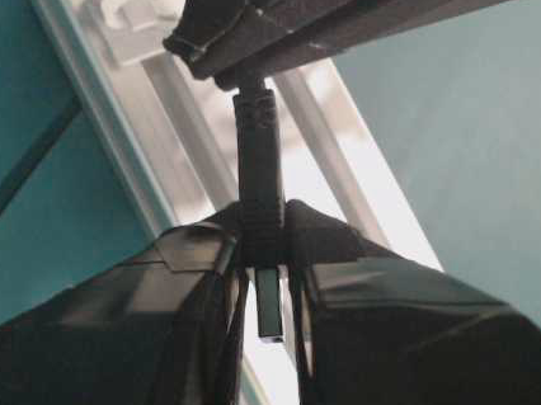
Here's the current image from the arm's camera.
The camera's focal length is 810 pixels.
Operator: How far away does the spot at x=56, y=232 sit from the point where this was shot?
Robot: Close to 205 millimetres.
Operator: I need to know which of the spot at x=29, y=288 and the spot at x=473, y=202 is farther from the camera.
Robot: The spot at x=473, y=202 sits farther back.
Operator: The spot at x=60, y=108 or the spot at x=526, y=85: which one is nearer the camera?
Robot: The closer one is the spot at x=60, y=108.
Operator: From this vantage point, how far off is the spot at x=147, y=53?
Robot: It's roughly 189 millimetres from the lens.
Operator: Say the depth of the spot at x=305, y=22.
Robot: Close to 128 millimetres.
